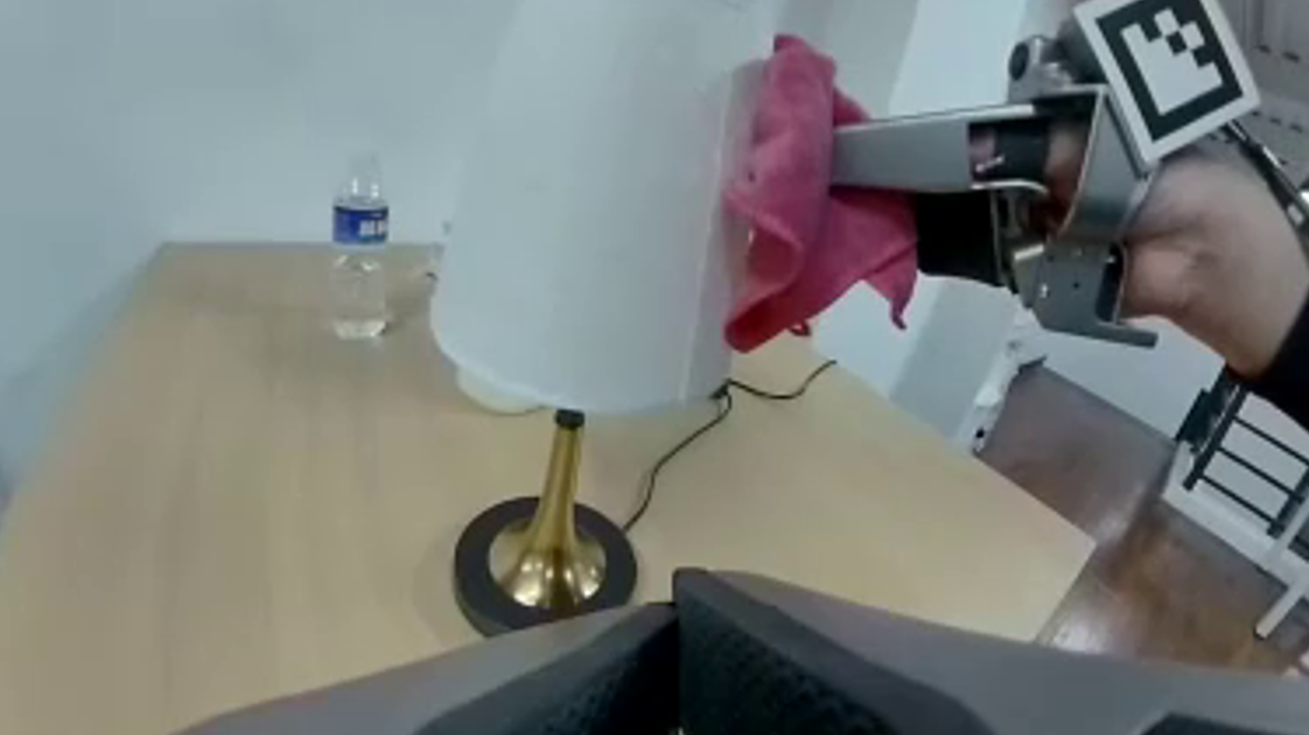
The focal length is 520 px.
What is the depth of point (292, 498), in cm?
35.1
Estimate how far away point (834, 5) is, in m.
1.18
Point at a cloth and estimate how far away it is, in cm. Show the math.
Position in the image: (803, 218)
Edges: (820, 54), (820, 313)
Apparent span = 313 − 54 = 259 px
Real span ≈ 11.6 cm
Depth = focal length × real span ÷ apparent span = 520 × 11.6 ÷ 259 = 23.3 cm
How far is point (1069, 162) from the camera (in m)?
0.18
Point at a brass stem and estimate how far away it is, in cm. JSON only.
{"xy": [565, 509], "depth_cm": 32.4}
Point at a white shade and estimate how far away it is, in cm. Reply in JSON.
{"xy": [586, 232], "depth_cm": 19.4}
